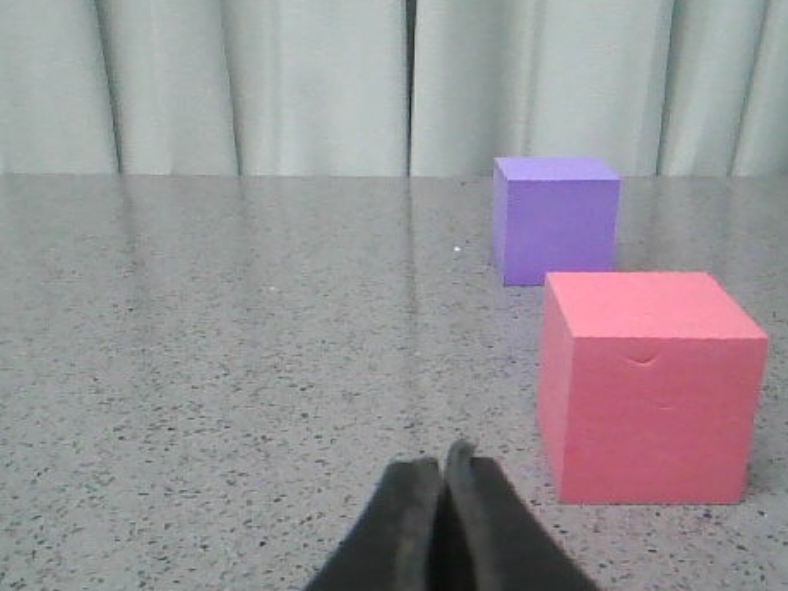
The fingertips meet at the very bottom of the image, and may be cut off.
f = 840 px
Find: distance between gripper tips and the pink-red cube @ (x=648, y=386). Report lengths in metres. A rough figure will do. About 0.16 metres.
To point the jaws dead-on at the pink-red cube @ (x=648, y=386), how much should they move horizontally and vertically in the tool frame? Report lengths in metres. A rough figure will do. Right by 0.07 metres, down by 0.04 metres.
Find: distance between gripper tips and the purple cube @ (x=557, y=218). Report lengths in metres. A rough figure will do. About 0.35 metres.
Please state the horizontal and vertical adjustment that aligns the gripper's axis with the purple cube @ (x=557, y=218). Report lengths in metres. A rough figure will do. Right by 0.07 metres, down by 0.03 metres.
